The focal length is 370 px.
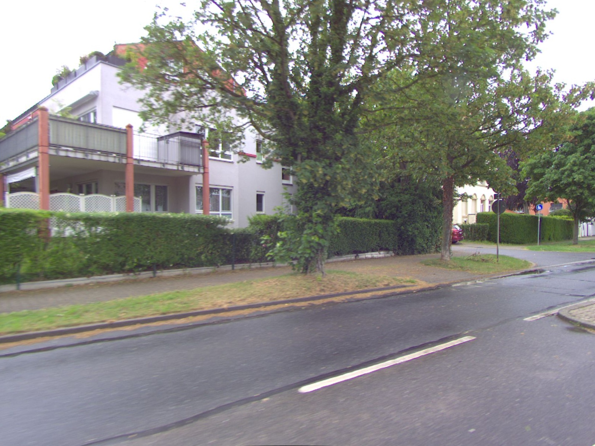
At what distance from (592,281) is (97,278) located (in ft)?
32.8

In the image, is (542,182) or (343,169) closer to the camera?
(343,169)

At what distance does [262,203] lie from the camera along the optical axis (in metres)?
21.1

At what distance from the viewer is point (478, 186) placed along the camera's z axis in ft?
144

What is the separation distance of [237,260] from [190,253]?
67.0 inches

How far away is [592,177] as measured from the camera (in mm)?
25854

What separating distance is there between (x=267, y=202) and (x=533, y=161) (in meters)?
22.7

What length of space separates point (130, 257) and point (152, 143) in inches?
307

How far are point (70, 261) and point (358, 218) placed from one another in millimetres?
11039

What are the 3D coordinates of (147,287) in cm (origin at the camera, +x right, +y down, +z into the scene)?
(-337, 139, 814)

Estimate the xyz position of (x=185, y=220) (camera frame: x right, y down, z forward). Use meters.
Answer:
(-3.25, -0.05, 10.54)

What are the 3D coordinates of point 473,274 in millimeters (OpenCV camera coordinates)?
(5730, 1623, 12021)

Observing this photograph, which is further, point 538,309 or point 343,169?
point 343,169

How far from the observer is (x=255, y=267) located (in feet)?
38.1

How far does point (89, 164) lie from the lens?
1389 cm

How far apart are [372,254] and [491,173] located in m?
5.98

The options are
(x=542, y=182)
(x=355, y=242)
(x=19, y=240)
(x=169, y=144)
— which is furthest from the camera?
(x=542, y=182)

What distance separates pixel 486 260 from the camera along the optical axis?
47.9 feet

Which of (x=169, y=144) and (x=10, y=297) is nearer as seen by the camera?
(x=10, y=297)

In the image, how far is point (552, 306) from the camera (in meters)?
7.06

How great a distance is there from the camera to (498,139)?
45.0 ft

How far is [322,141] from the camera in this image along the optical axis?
31.5ft

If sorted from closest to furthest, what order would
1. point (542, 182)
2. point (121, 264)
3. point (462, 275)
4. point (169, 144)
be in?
point (121, 264), point (462, 275), point (169, 144), point (542, 182)
